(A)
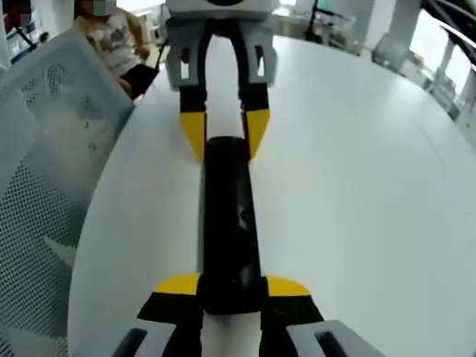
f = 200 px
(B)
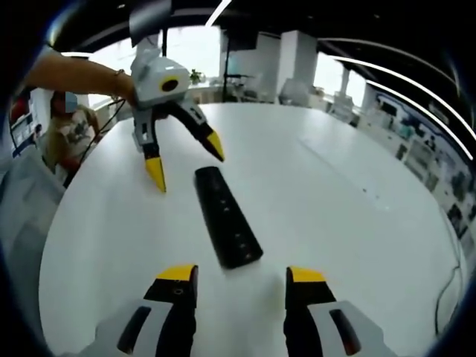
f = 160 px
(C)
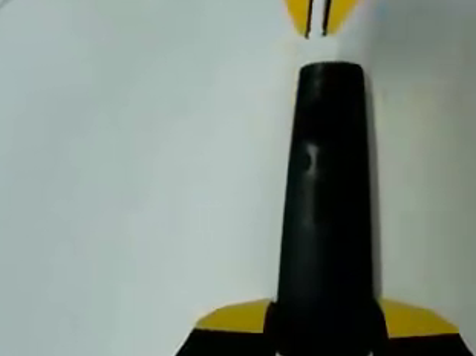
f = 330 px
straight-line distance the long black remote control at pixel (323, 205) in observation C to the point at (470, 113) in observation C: 103 millimetres
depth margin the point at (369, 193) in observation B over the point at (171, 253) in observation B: 97 millimetres
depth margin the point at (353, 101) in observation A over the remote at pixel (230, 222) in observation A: 166 millimetres
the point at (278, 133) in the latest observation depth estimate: 174 millimetres
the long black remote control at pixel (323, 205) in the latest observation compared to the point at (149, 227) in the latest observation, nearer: the long black remote control at pixel (323, 205) in the latest observation
